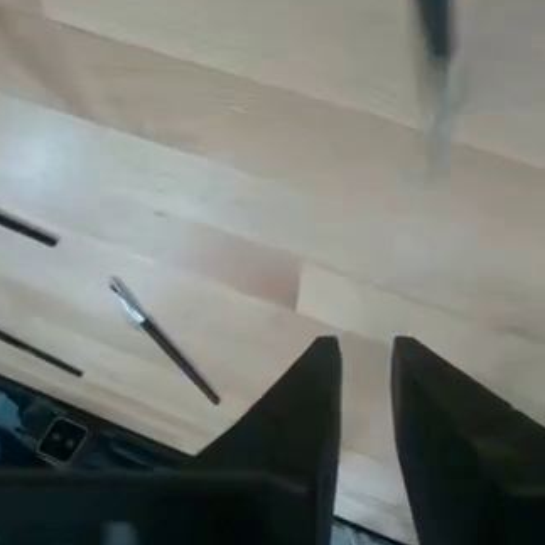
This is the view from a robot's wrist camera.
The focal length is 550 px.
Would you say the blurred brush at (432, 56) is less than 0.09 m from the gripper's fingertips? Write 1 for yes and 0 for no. 0
